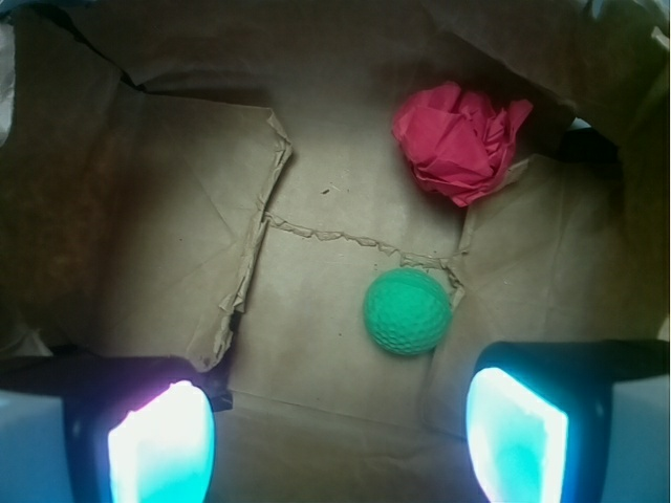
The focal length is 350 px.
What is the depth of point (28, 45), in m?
0.117
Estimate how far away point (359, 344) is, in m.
0.180
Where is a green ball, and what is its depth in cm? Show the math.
Location: (406, 304)
Opposite edges: (370, 286), (442, 337)
Size in the image = sqrt((442 - 370)^2 + (337 - 286)^2) = 88 px
Real size ≈ 3.8 cm
Depth = focal length * real size / size in the image = 350 * 3.8 / 88 = 15.1 cm
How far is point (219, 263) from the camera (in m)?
0.185
